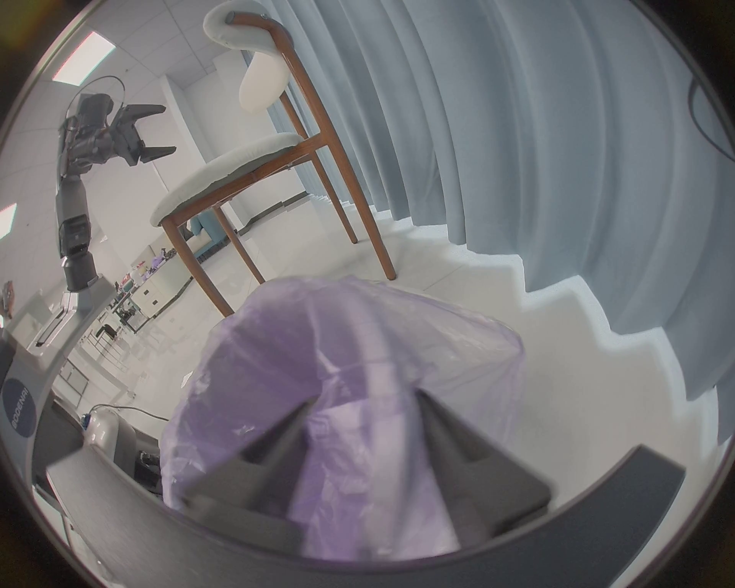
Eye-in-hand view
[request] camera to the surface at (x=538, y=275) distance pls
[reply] 28.8 cm.
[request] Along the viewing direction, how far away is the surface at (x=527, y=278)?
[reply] 31.2 cm.
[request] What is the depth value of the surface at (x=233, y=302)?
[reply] 85.1 cm.
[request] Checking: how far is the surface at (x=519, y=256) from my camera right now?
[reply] 40.3 cm.
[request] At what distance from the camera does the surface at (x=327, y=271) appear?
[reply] 71.0 cm.
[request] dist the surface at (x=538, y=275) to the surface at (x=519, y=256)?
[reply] 14.1 cm.
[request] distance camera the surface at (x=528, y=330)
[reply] 28.1 cm.
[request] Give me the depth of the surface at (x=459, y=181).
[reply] 37.1 cm.
